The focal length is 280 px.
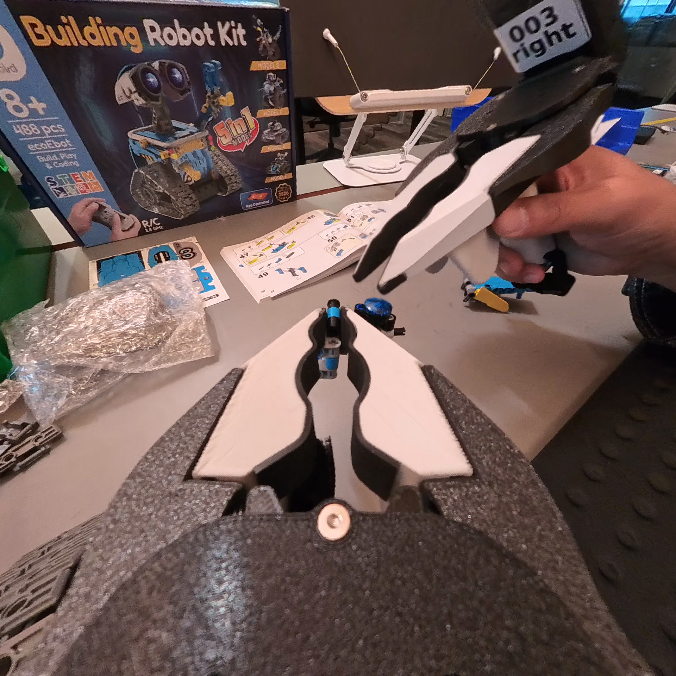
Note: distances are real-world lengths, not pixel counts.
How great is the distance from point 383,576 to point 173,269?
0.312 m

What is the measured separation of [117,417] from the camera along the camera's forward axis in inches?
8.50

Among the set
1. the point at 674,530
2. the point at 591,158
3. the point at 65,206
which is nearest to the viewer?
the point at 674,530

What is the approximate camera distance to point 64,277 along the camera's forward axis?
33.8 centimetres

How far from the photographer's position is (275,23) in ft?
1.081

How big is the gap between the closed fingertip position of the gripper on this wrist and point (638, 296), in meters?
0.267

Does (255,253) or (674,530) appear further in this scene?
(255,253)

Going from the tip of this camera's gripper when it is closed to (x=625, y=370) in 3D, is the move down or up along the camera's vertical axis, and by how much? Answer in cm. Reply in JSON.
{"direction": "down", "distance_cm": 4.1}

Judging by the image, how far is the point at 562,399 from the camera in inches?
8.94

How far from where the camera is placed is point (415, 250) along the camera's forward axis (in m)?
0.142

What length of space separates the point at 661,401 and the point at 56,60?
587 mm

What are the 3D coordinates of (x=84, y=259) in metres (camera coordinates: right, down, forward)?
(-0.326, -0.101, 0.365)

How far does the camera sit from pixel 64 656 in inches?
1.58

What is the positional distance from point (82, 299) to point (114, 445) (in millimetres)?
126

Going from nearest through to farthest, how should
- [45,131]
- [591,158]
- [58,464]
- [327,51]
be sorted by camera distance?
[591,158]
[58,464]
[45,131]
[327,51]

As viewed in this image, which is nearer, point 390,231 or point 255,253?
point 390,231

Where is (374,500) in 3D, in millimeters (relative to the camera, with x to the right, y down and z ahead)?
(23, 102, 177)

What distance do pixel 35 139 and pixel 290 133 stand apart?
0.291 metres

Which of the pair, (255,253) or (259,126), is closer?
(255,253)

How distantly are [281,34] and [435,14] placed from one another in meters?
0.268

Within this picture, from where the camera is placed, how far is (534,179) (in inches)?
5.42

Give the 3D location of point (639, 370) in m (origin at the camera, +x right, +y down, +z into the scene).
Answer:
(0.240, 0.026, 0.225)

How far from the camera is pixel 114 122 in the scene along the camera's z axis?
31.7 cm

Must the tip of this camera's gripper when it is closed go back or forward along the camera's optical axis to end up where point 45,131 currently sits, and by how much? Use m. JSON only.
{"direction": "forward", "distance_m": 0.142}

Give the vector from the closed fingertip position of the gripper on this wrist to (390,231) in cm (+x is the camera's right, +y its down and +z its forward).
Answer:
(3.1, -4.9, 1.6)

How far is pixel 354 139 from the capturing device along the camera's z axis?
54.0 centimetres
